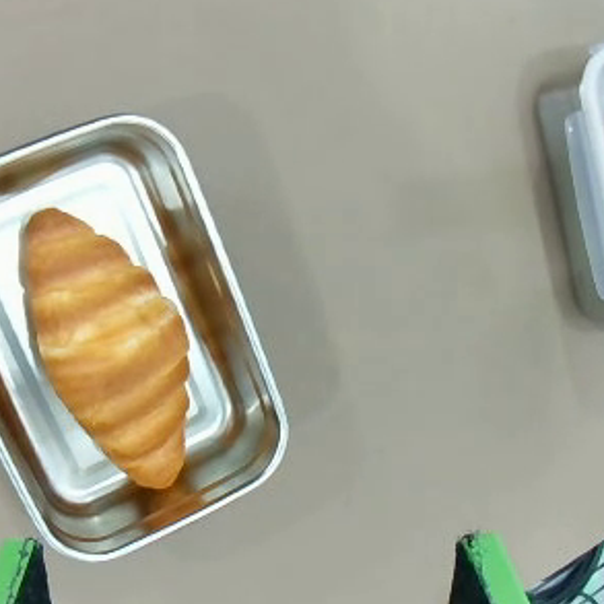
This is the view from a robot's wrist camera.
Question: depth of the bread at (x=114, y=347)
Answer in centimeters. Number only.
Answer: 32.9

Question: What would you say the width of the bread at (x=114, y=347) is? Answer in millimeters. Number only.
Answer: 65

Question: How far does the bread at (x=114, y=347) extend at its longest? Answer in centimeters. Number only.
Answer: 12.8

